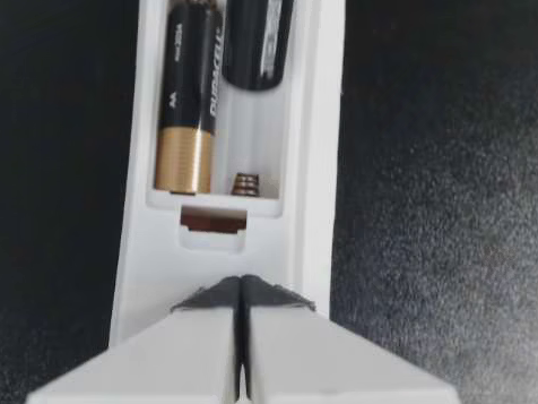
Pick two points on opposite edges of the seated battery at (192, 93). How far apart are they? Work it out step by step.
Real span: about 1.4 cm
Edge pixels: (162, 91), (215, 95)
Span in pixels = sqrt((215 - 162)^2 + (95 - 91)^2) = 53 px
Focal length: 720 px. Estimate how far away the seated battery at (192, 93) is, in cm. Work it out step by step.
Depth = focal length * real span / span in pixels = 720 * 1.4 / 53 = 19.0 cm
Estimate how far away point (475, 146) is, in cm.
23.1
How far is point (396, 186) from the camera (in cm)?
23.1
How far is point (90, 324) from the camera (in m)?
0.227
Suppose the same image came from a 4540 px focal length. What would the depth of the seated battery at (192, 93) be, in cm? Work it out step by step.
Depth = focal length * real span / span in pixels = 4540 * 1.4 / 53 = 119.9 cm
